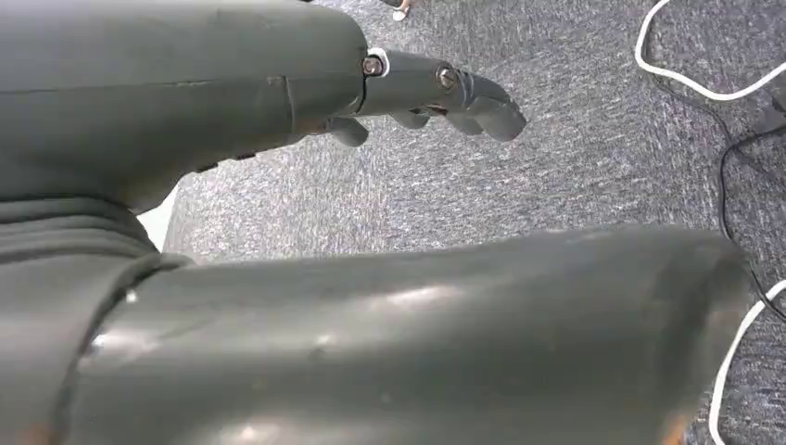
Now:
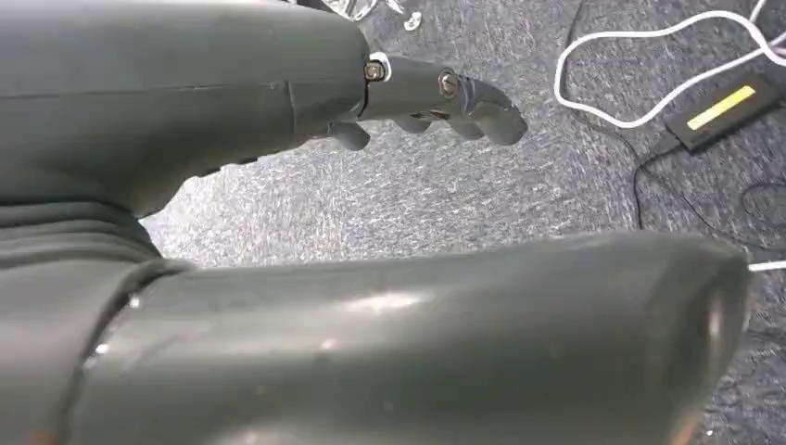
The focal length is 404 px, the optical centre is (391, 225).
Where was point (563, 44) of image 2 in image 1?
[651, 0]
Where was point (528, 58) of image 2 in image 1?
[607, 14]
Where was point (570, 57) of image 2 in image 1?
[659, 13]
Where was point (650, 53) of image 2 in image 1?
[764, 11]
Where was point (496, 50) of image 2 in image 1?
[569, 3]
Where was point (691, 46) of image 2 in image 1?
out of view
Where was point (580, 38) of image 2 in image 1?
out of view
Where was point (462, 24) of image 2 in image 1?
out of view
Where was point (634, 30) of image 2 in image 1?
out of view
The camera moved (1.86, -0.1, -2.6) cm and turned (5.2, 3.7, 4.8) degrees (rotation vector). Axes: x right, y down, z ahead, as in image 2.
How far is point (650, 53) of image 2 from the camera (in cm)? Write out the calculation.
Same point in image 1: (764, 11)
Lens distortion: small
Without the rotation = (764, 11) rotated by (-5.2, -3.7, -4.8) degrees = (688, 39)
Shift in x = 688 - 650 = 38 px
Pixels from centre = 688 - 391 = 297 px
Depth = (focal length * move right - pixels from centre * move ahead) / shift = (404 * 1.86 - 297 * (-2.6)) / 38 = (751.44 - (-772.2)) / 38 = 1523.64 / 38 = 40.1 cm
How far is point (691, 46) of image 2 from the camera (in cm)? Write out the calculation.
Same point in image 1: out of view, so can't triangulate
Estimated depth: about 38.5 cm
